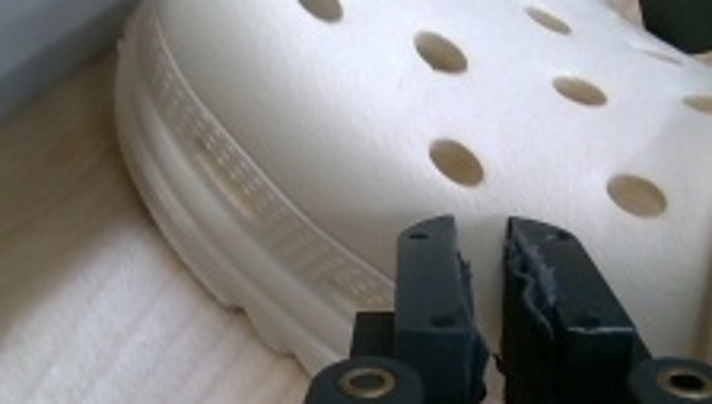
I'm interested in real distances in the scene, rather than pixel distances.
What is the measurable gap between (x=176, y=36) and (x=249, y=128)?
0.063ft

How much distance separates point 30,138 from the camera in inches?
6.38

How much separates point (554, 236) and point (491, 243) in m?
0.01

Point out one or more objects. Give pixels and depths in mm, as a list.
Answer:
- clog (456, 62): 107 mm

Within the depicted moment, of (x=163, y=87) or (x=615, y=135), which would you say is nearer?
(x=615, y=135)

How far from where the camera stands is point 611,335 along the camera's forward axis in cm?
6.7

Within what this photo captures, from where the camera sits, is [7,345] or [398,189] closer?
[398,189]

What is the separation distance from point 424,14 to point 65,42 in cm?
9.7

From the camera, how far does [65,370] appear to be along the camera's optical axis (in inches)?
5.51

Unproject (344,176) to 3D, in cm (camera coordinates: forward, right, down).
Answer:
(10.2, -0.1, -0.4)

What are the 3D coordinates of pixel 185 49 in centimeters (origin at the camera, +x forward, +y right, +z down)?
(11.3, -2.6, -2.4)

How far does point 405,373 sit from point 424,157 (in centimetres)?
3.9

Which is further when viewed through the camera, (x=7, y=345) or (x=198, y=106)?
(x=7, y=345)

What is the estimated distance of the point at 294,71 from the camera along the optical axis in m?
0.10

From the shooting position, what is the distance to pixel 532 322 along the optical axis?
7.7cm

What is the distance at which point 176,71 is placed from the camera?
11.6cm

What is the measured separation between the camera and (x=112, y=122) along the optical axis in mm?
169

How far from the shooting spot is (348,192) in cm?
10.3
